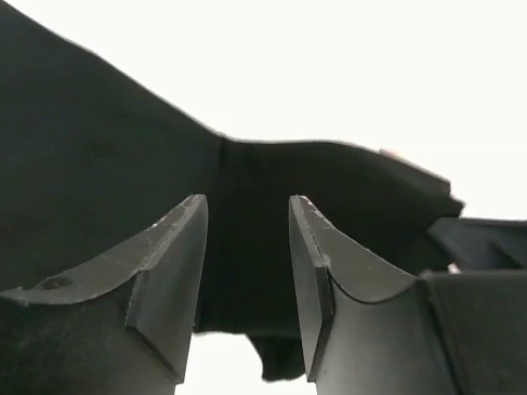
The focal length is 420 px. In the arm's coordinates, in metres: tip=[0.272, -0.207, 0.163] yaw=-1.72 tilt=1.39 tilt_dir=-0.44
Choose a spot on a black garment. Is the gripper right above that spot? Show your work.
Black garment: pixel (54, 158)
Going straight down, the gripper lands at: (16, 241)
Gap right in the picture ≈ 0.011 m
Gap up in the picture ≈ 0.051 m
Picture right, in the arm's axes = (cos(yaw), sin(yaw)) = (cos(-1.72), sin(-1.72)) = (-0.149, -0.989)
Picture up, in the arm's axes = (-sin(yaw), cos(yaw)) = (0.989, -0.149)
Move = gap right * picture right + gap up * picture up = 0.011 * (-0.149, -0.989) + 0.051 * (0.989, -0.149) = (0.049, -0.018) m
Target = tip + move = (0.272, -0.207) + (0.049, -0.018) = (0.321, -0.225) m
Distance to move = sqrt(0.049^2 + (-0.018)^2) = 0.052 m
Lined up (within 0.02 m)? 0.052 >= 0.02, so no
